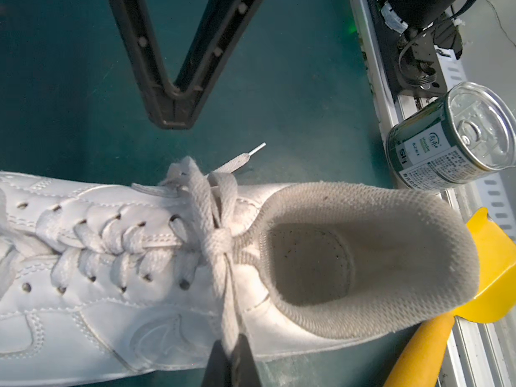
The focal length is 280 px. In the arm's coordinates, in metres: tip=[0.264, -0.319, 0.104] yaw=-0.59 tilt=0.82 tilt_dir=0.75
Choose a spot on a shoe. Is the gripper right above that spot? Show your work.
Shoe: at (6, 281)
Where the gripper would land: (191, 322)
Gap right in the image ≈ -0.078 m
Gap up in the image ≈ 0.021 m
Image right, in the arm's axes = (cos(yaw), sin(yaw)) = (cos(-0.59), sin(-0.59)) = (0.831, -0.556)
Image up, in the arm's axes = (-sin(yaw), cos(yaw)) = (0.556, 0.831)
Move = gap right × image right + gap up × image up = -0.078 × (0.831, -0.556) + 0.021 × (0.556, 0.831) = (-0.053, 0.061) m
New position = tip + move = (0.264, -0.319) + (-0.053, 0.061) = (0.211, -0.258) m
Length of the move = √((-0.053)² + 0.061²) = 0.081 m
Lined up (within 0.02 m)? 0.081 ≥ 0.02, so no
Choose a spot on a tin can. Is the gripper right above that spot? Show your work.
Tin can: at (459, 141)
Where the gripper would land: (191, 322)
Gap right in the image ≈ 0.188 m
Gap up in the image ≈ 0.114 m
Image right, in the arm's axes = (cos(yaw), sin(yaw)) = (cos(-0.59), sin(-0.59)) = (0.831, -0.556)
Image up, in the arm's axes = (-sin(yaw), cos(yaw)) = (0.556, 0.831)
Move = gap right × image right + gap up × image up = 0.188 × (0.831, -0.556) + 0.114 × (0.556, 0.831) = (0.220, -0.010) m
New position = tip + move = (0.264, -0.319) + (0.220, -0.010) = (0.484, -0.329) m
Length of the move = √(0.220² + (-0.010)²) = 0.220 m
Lined up (within 0.02 m)? 0.220 ≥ 0.02, so no
